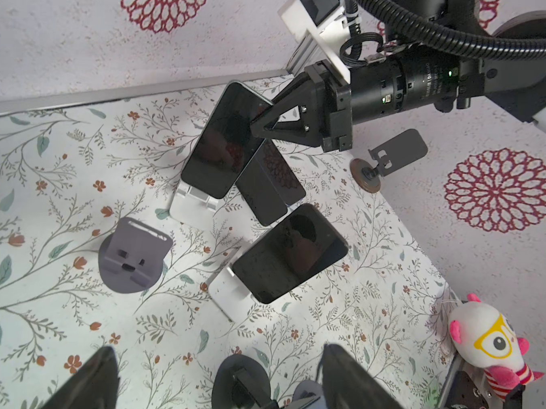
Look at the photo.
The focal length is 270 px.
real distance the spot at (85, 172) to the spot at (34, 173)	61 mm.
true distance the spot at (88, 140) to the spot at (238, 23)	381 mm.
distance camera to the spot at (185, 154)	463 mm.
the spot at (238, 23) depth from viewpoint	559 mm.
